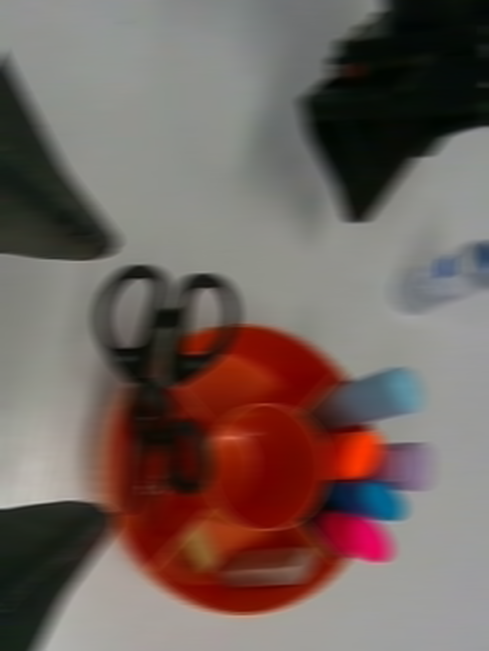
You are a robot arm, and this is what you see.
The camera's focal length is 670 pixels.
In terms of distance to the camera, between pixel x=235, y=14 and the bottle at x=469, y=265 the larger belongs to pixel x=235, y=14.
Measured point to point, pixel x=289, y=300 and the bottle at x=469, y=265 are 11.8 cm apart.
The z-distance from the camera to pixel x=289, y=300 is 47.0 cm.
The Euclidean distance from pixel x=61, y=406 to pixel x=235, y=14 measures 30.8 cm.
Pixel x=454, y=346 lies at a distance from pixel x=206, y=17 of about 29.9 cm.
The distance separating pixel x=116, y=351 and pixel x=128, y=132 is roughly 19.3 cm.
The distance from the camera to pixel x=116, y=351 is 32.1 cm.
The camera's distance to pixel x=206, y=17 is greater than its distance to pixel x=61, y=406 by 9.1 cm.
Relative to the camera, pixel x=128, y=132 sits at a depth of 45.3 cm.
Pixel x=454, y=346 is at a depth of 51.2 cm.
